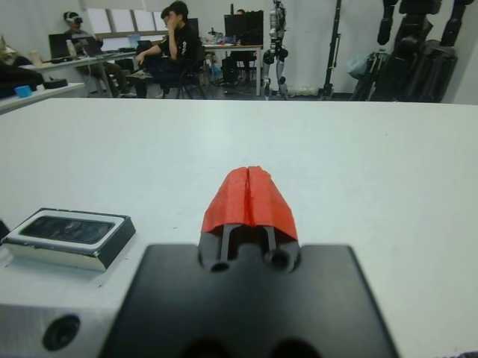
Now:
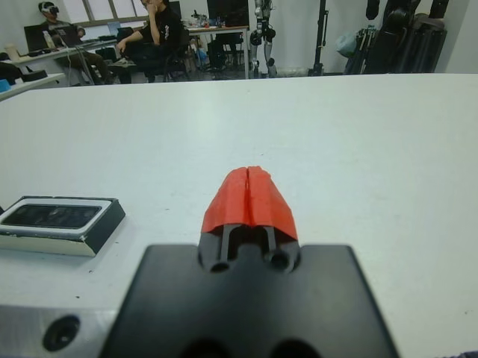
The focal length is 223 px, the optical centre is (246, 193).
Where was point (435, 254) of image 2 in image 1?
[430, 292]
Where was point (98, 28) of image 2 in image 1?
[119, 40]
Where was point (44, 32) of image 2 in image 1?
[67, 41]
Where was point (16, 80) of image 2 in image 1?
[38, 87]
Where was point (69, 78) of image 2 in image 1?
[88, 86]
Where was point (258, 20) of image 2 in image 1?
[272, 40]
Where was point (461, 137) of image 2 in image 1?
[463, 171]
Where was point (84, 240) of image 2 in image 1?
[97, 256]
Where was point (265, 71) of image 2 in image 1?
[276, 88]
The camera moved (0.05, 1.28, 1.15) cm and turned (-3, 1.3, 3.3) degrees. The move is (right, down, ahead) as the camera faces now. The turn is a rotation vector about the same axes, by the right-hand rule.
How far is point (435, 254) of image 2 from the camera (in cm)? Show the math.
Match in image 1: (430, 292)
Lens distortion: small
With the camera's turn undone = (430, 292) rotated by (3, -1.3, -3.3) degrees = (423, 267)
Shift in y = 267 − 254 = 13 px
Pixels from centre = 267 − 193 = 74 px
Depth = (focal length × move down − pixels from centre × move ahead) / shift = (223 × 1.28 − 74 × 1.15) / 13 = (285.44 − 85.1) / 13 = 200.34 / 13 = 15.4 cm
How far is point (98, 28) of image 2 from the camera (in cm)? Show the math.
Match in image 1: (119, 40)
Lens distortion: small
With the camera's turn undone = (119, 40) rotated by (3, -1.3, -3.3) degrees = (98, 28)
Shift in x = 98 − 98 = 0 px, too small to triangulate
Estimated depth ≈ 296.1 cm
